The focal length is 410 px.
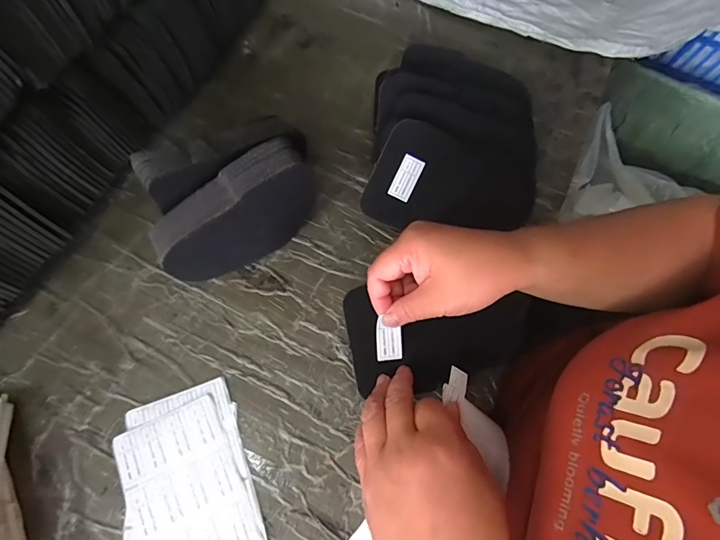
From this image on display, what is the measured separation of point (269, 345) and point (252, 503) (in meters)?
0.125

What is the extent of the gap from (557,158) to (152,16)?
16.57 inches

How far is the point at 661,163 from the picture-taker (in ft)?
2.451

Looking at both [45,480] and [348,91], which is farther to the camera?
[348,91]

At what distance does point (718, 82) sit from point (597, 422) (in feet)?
2.416

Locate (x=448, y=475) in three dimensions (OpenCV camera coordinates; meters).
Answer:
(0.051, 0.117, 0.231)

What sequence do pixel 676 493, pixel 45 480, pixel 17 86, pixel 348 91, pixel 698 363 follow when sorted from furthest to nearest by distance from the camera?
pixel 348 91 → pixel 45 480 → pixel 17 86 → pixel 698 363 → pixel 676 493

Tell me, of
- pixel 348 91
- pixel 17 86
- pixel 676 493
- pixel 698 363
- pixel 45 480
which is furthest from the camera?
pixel 348 91

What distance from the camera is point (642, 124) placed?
691mm

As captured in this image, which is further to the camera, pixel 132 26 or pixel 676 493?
pixel 132 26

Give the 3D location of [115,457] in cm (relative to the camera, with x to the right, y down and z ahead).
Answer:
(-19.6, 15.1, 32.6)

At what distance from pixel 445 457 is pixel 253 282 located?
0.233 m

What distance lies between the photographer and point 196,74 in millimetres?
432

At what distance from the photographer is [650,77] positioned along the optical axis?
62.7 cm

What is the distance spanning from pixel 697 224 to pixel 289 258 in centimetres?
33.4

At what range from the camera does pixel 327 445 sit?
34.0 cm

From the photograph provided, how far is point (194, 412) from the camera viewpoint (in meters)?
0.342

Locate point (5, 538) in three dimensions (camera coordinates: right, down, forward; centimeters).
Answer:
(-25.9, 19.6, 29.6)

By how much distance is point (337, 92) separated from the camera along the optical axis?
47.2cm

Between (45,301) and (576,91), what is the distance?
600 mm

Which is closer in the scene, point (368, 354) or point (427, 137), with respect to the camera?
point (368, 354)

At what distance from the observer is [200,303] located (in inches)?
14.88

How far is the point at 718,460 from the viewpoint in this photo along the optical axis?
18.2 centimetres
